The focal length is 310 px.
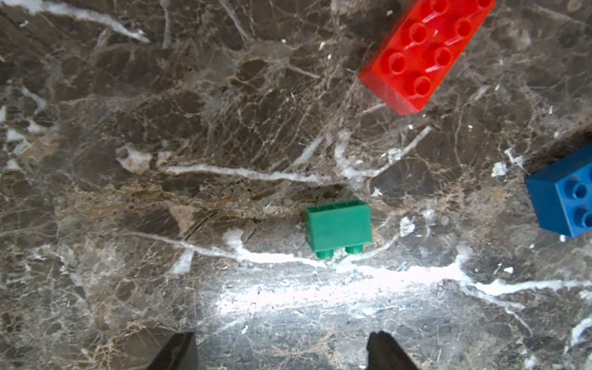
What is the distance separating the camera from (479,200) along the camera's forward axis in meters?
0.185

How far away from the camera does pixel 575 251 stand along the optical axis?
0.656ft

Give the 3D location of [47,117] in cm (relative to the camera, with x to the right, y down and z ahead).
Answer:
(-12.1, -3.1, 14.2)

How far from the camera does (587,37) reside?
18.4 cm

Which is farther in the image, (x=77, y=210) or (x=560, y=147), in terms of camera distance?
(x=560, y=147)

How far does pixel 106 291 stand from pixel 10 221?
0.184 feet

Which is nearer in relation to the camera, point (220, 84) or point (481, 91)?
point (220, 84)

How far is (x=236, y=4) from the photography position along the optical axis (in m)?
0.150

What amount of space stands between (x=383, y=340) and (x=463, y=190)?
0.122 m

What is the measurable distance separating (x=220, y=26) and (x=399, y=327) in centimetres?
18.4

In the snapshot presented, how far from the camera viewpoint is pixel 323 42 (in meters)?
0.160

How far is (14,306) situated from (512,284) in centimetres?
27.7

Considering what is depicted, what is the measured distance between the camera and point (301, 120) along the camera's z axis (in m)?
0.163

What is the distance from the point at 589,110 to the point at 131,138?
0.260m

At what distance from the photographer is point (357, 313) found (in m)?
0.181

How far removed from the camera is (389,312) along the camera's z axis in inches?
7.27

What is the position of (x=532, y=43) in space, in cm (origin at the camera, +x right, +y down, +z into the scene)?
(13.3, -7.5, 17.9)

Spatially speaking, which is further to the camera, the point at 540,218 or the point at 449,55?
the point at 540,218

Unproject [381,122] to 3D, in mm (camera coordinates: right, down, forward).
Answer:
(46, -32, 170)

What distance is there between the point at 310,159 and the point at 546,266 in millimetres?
160

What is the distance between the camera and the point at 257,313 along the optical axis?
0.172 m
